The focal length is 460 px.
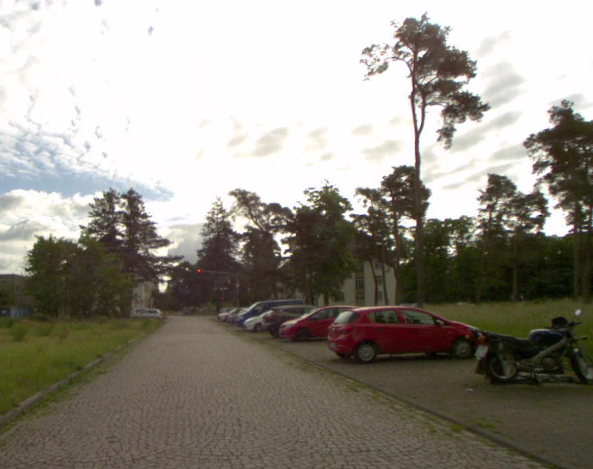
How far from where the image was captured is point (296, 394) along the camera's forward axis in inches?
335

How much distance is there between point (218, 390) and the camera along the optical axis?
874 cm

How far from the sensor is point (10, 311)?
130 ft

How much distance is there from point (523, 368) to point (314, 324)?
11.4m

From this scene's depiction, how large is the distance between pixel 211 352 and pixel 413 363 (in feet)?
22.2

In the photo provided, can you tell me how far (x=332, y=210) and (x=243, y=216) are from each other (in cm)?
1287

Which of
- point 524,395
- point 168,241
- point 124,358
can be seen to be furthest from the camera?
point 168,241

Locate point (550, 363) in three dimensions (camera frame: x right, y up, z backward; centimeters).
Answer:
(422, -230, -906)

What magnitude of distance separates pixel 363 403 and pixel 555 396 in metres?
3.35

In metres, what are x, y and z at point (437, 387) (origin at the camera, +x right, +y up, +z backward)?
(2.69, -3.10, -9.86)

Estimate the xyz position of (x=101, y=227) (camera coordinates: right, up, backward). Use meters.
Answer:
(-29.98, 1.48, -66.99)

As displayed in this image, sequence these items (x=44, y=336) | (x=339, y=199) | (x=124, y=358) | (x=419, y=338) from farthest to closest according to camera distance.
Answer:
1. (x=339, y=199)
2. (x=44, y=336)
3. (x=124, y=358)
4. (x=419, y=338)

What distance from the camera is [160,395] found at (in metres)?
8.03

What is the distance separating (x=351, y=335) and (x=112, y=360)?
302 inches

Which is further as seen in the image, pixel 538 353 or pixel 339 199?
pixel 339 199

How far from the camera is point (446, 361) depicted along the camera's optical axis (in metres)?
14.1

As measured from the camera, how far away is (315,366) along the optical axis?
13008mm

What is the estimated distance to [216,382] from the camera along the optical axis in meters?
9.50

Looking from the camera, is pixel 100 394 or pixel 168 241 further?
pixel 168 241

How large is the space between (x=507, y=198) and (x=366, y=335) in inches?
3038

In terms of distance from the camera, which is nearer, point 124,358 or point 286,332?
point 124,358

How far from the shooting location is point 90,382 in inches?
388

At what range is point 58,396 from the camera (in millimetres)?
8054
